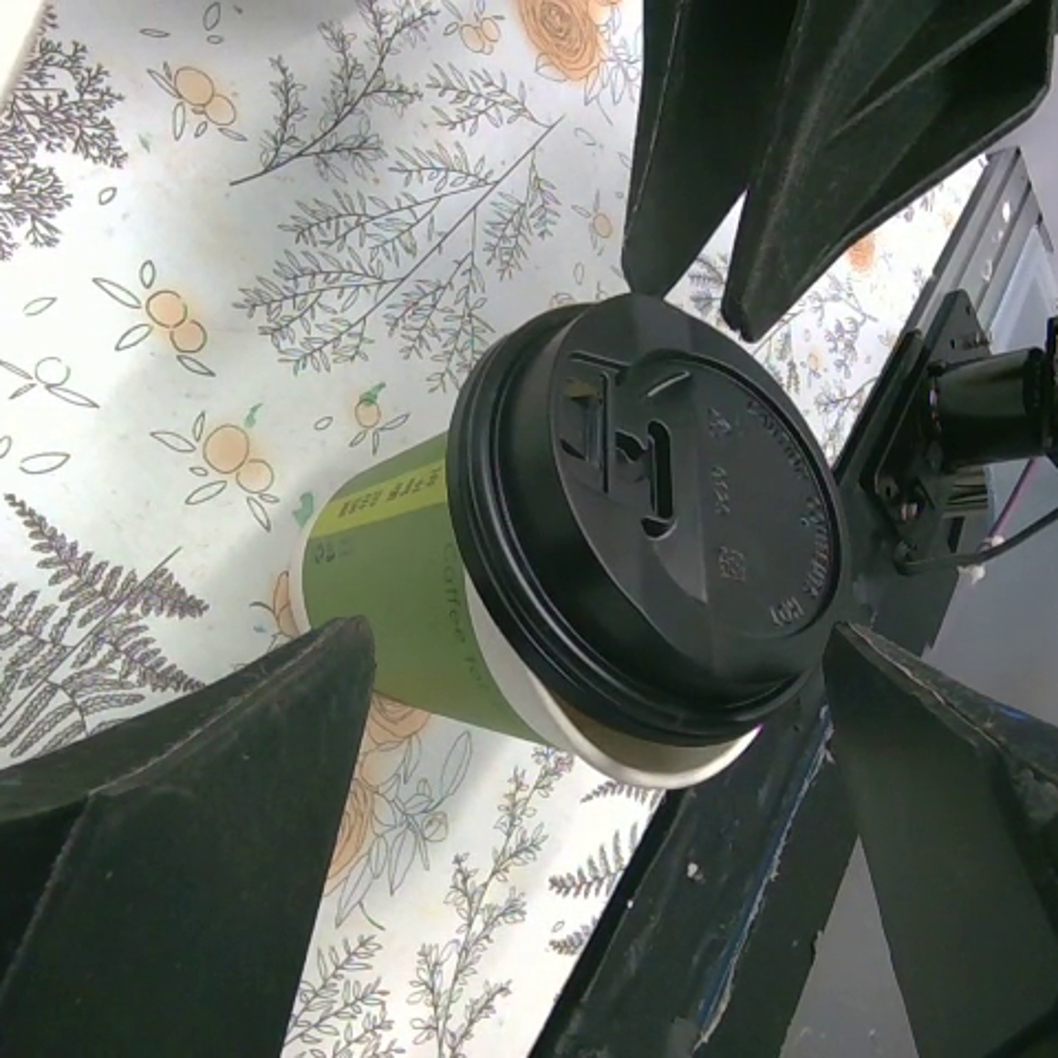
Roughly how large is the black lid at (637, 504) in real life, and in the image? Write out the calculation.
Real size ≈ 8.5 cm
Edges: (514, 335), (781, 702)
Apparent size = √((781 - 514)² + (702 - 335)²) = 454 px
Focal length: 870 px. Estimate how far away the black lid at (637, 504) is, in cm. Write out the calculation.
Distance = focal length · real size / apparent size = 870 · 8.5 / 454 = 16.3 cm
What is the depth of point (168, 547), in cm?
20.9
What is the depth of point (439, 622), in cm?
16.9
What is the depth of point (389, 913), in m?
0.242
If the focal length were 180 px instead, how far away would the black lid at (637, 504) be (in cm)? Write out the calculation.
Distance = focal length · real size / apparent size = 180 · 8.5 / 454 = 3.4 cm
